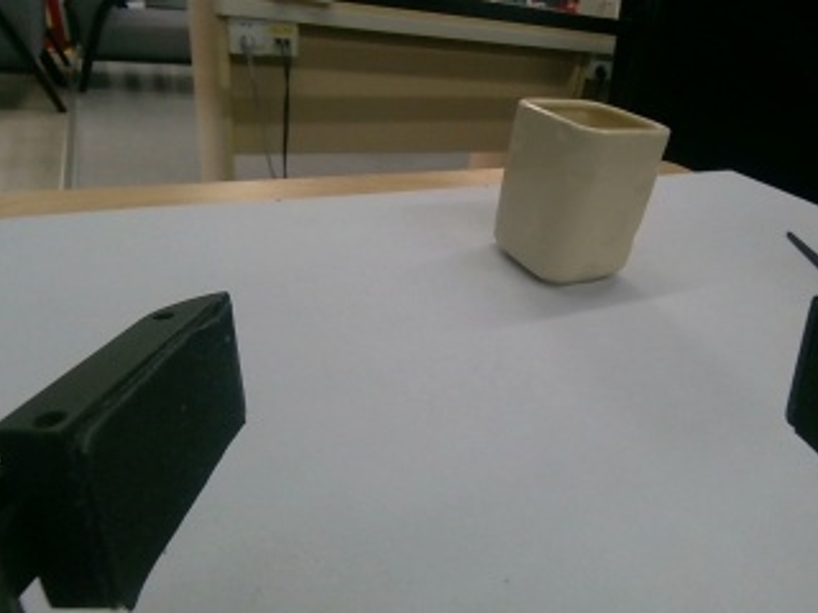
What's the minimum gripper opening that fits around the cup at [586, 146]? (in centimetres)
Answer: 9.6 centimetres
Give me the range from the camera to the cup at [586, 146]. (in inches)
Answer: 12.9 inches
